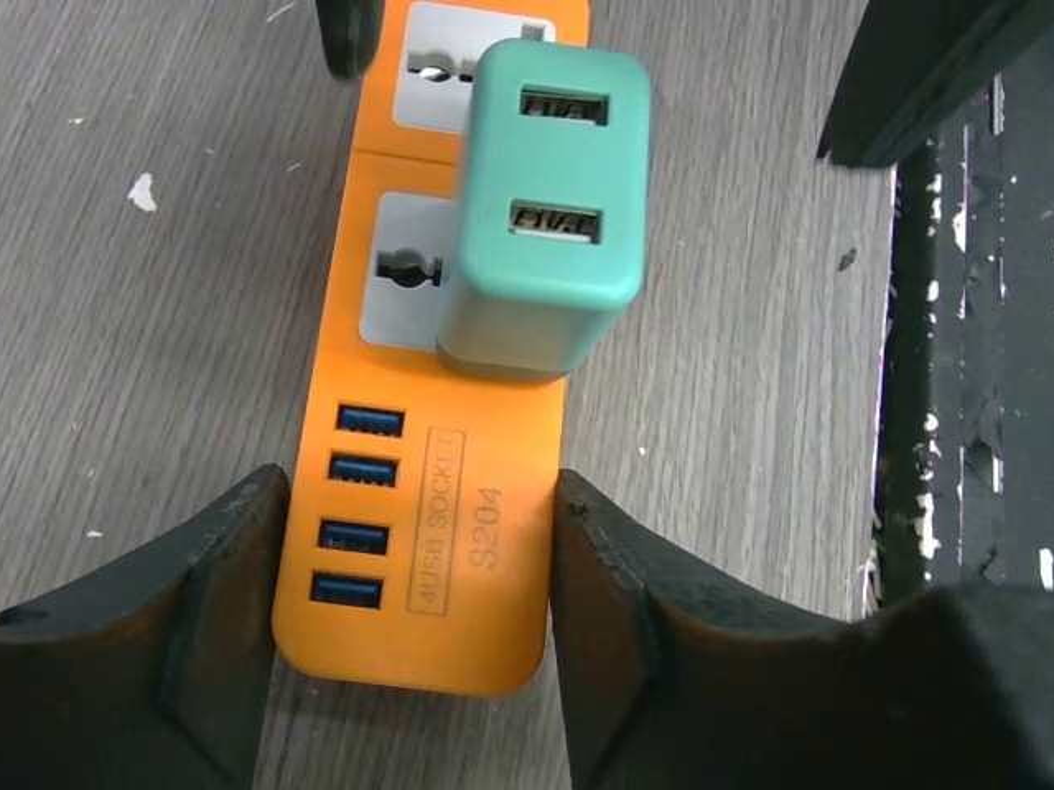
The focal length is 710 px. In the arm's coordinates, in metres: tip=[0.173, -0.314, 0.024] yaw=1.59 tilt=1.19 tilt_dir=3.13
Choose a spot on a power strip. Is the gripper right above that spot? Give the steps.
Power strip: pixel (417, 535)
Where the gripper would land: (412, 485)
Error right in the picture ≈ 0.000 m
Error up in the picture ≈ -0.014 m
Picture right, in the arm's axes = (cos(yaw), sin(yaw)) = (cos(1.59), sin(1.59)) = (-0.019, 1.000)
Picture up, in the arm's axes = (-sin(yaw), cos(yaw)) = (-1.000, -0.019)
Move = error right · picture right + error up · picture up = 0.000 · (-0.019, 1.000) + (-0.014) · (-1.000, -0.019) = (0.014, 0.000) m
Goal = tip + move = (0.173, -0.314) + (0.014, 0.000) = (0.187, -0.314) m
Length of the move = √(0.014² + 0.000²) = 0.014 m
Lined up (within 0.02 m)? 0.014 < 0.02, so yes
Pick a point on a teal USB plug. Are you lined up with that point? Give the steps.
Teal USB plug: pixel (544, 272)
Where the gripper would land: (412, 485)
Error right in the picture ≈ 0.014 m
Error up in the picture ≈ 0.015 m
Picture right, in the arm's axes = (cos(yaw), sin(yaw)) = (cos(1.59), sin(1.59)) = (-0.019, 1.000)
Picture up, in the arm's axes = (-sin(yaw), cos(yaw)) = (-1.000, -0.019)
Move = error right · picture right + error up · picture up = 0.014 · (-0.019, 1.000) + 0.015 · (-1.000, -0.019) = (-0.015, 0.014) m
Goal = tip + move = (0.173, -0.314) + (-0.015, 0.014) = (0.158, -0.300) m
Length of the move = √((-0.015)² + 0.014²) = 0.021 m
Lined up (within 0.02 m)? 0.021 ≥ 0.02, so no
